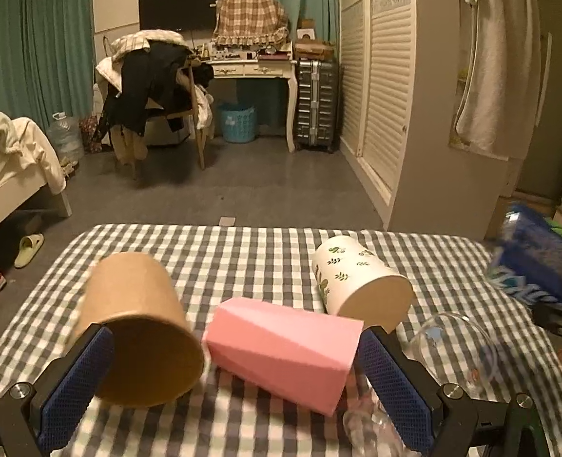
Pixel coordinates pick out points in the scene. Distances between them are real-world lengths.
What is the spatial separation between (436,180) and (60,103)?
3448mm

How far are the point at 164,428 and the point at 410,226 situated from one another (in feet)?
4.419

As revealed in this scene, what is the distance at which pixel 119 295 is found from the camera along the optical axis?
15.2 centimetres

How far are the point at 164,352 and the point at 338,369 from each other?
12.8 cm

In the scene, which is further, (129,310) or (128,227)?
(128,227)

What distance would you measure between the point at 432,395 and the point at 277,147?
2391mm

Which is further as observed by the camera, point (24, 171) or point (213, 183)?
point (213, 183)

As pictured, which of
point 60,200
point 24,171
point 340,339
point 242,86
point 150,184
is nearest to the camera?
point 340,339

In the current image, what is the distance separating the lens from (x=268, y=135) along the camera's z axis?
8.367 ft

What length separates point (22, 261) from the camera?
959 millimetres

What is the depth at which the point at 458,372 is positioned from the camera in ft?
0.673

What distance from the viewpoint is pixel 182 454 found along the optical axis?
142 millimetres

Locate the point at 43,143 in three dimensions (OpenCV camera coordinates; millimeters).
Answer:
(-1110, -429, 1055)

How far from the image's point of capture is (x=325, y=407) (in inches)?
6.01

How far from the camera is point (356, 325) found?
0.172 meters

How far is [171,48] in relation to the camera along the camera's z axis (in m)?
1.276

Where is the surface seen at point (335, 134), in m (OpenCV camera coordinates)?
(0.454, -0.760, 2.336)

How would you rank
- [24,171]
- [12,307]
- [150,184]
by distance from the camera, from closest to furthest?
[12,307] < [24,171] < [150,184]

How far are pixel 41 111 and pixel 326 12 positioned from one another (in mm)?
3113

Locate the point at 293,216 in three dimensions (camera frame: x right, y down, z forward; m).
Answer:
(0.062, -0.056, 1.454)

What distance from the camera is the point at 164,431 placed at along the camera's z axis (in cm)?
15.4

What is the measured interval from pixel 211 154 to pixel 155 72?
97.8 centimetres
